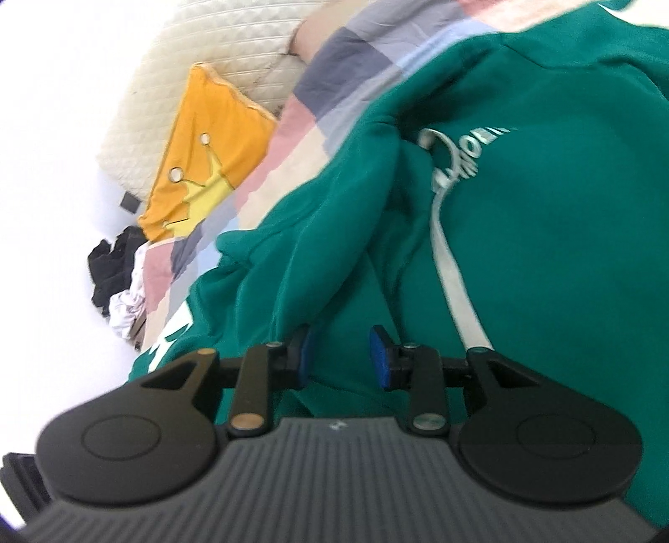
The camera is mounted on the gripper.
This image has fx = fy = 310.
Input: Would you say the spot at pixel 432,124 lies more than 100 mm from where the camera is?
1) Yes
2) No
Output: 1) Yes
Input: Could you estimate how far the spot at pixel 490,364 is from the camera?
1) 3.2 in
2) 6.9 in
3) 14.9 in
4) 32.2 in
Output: 1) 3.2 in
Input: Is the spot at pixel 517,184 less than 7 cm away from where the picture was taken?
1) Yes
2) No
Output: 2) No
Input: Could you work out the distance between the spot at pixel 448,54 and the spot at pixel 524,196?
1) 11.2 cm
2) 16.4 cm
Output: 2) 16.4 cm
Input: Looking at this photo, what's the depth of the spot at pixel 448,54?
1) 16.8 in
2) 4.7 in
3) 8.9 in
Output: 3) 8.9 in
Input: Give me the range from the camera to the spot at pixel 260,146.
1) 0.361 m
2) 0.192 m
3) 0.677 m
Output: 3) 0.677 m
